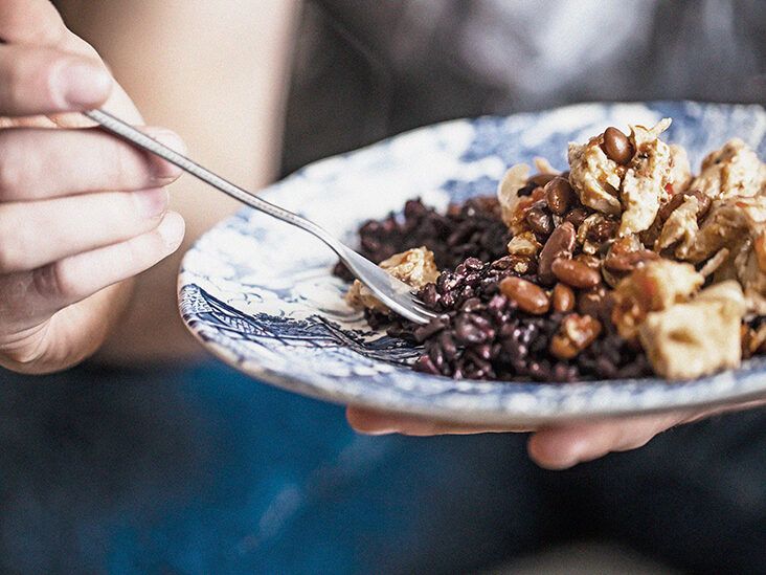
### What's the range from the camera to the fork at pixel (347, 255)?
About 54 cm.

### Figure out the length of the crumbled tofu at pixel (645, 178).
About 4 cm.

### Work out how long the tofu chunk at pixel (696, 333) is.
About 4 cm.

### How far from the camera would you say the fork handle is?
About 46 cm.

